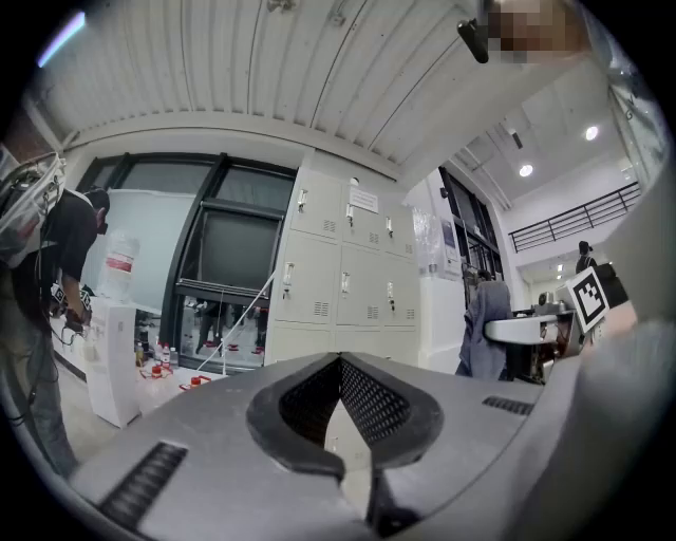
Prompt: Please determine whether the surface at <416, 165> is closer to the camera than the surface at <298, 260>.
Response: No

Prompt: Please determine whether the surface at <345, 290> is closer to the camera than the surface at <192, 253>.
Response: Yes

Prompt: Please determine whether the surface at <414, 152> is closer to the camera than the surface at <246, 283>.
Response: No

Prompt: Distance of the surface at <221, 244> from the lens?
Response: About 132 centimetres

